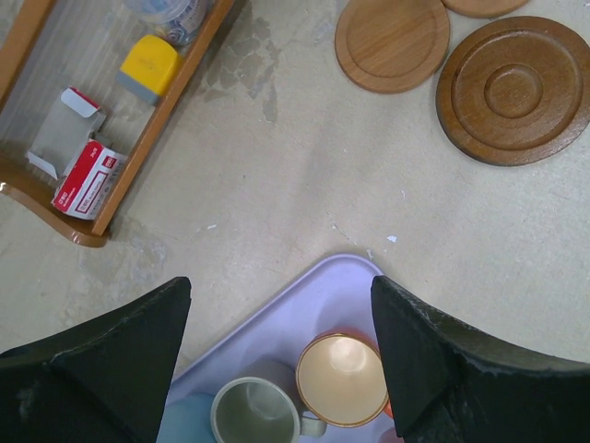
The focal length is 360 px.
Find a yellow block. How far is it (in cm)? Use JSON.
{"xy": [150, 66], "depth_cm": 30.6}
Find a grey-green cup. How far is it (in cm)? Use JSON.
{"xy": [256, 413], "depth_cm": 30.1}
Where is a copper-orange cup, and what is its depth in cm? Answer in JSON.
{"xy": [342, 379], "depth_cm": 27.2}
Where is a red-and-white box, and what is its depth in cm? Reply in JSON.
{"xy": [88, 177], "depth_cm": 30.2}
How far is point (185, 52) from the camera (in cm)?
31.7
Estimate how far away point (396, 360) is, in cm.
11.2
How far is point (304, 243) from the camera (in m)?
0.306
